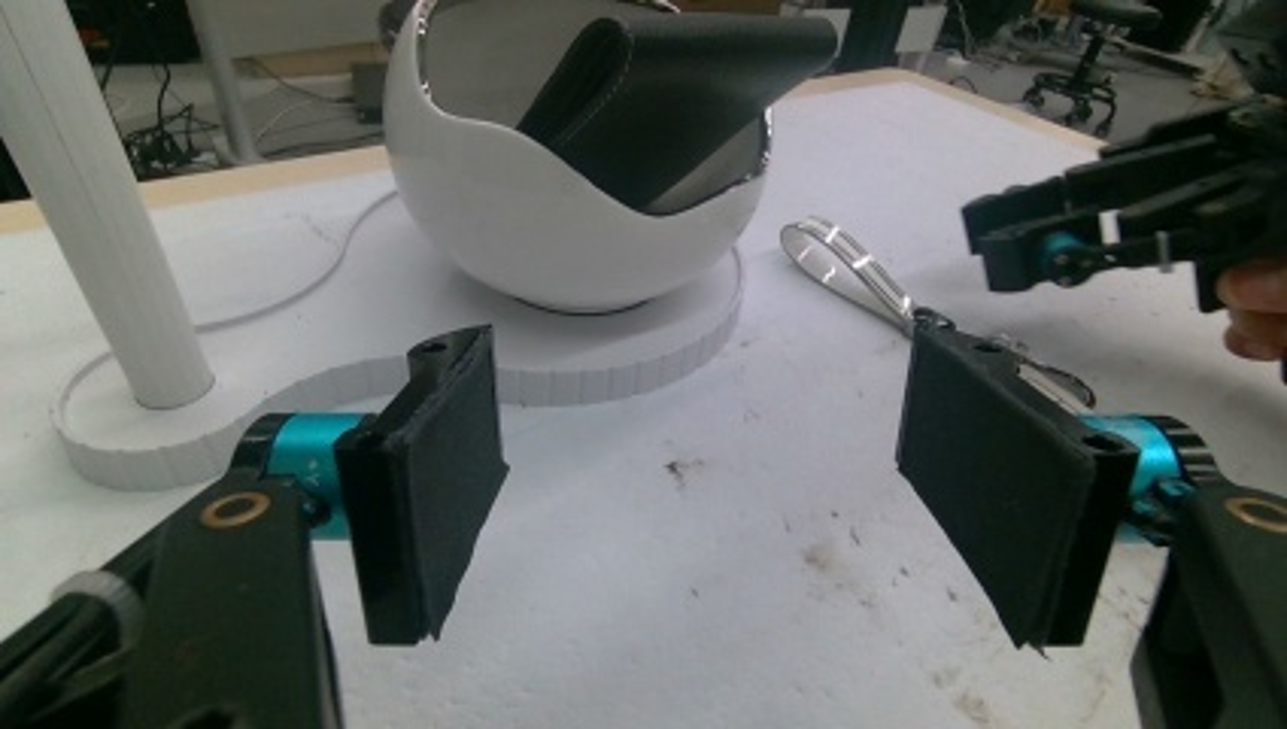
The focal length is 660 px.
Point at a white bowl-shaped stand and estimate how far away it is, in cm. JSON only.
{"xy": [563, 214], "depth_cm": 19.2}
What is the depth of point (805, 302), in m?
0.297
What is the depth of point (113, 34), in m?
2.031
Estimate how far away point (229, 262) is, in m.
0.266
